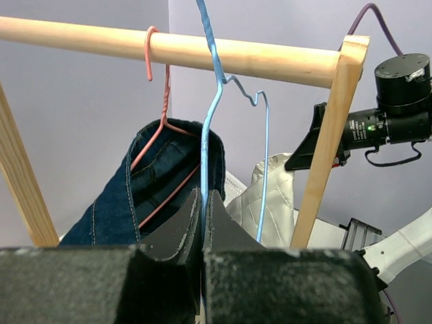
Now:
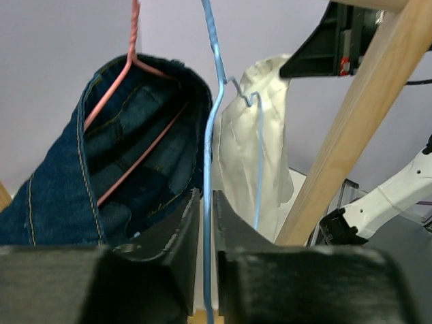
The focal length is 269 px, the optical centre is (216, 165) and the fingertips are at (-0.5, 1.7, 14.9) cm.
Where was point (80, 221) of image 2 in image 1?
[125, 231]
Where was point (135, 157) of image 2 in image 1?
[164, 197]
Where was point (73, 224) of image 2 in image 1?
[120, 234]
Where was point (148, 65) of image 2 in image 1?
[175, 126]
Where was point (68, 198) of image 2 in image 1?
[118, 215]
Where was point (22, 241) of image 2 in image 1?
[86, 243]
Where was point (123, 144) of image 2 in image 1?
[155, 186]
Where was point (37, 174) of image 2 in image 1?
[99, 200]
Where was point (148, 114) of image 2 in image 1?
[174, 163]
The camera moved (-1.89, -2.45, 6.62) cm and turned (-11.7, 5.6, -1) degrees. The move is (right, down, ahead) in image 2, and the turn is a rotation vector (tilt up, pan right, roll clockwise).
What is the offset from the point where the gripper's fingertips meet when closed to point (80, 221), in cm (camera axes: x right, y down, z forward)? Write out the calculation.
Same point in image 1: (125, 231)
Lens distortion: small
With the camera's turn undone = (125, 231) rotated by (11.7, -5.6, 1) degrees = (97, 174)
Shift in y = 174 - 221 = -47 px
Pixels from centre = 174 - 165 = 9 px
Depth = (focal length * move down - pixels from centre * move ahead) / shift = (269 * (-2.45) - 9 * 6.62) / (-47) = (-659.05 - 59.58) / (-47) = -718.63 / (-47) = 15.3 cm
Right of the camera ~ -7.9 cm
Down from the camera ~ 3.3 cm
From the fingertips = (right, down, depth) - fingertips = (-7.9, 3.3, 15.3) - (-0.5, 1.7, 14.9) = (-7.4, 1.6, 0.4) cm
Between the fingers? no
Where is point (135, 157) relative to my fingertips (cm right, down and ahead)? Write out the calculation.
Same point in image 1: (164, 197)
Lens distortion: small
With the camera's turn undone = (164, 197) rotated by (11.7, -5.6, 1) degrees = (136, 141)
Shift in y = 141 - 157 = -16 px
Pixels from centre = 141 - 165 = -24 px
Depth = (focal length * move down - pixels from centre * move ahead) / shift = (269 * (-2.45) - (-24) * 6.62) / (-16) = (-659.05 - (-158.88)) / (-16) = -500.17 / (-16) = 31.3 cm
Right of the camera = (x - centre x) * depth / focal length = (135 - 216) * 31.3 / 269 = -9.4 cm
Down from the camera = (y - centre y) * depth / focal length = (157 - 165) * 31.3 / 269 = -0.9 cm
From the fingertips = (right, down, depth) - fingertips = (-9.4, -0.9, 31.3) - (-0.5, 1.7, 14.9) = (-8.9, -2.6, 16.4) cm
Between the fingers? no
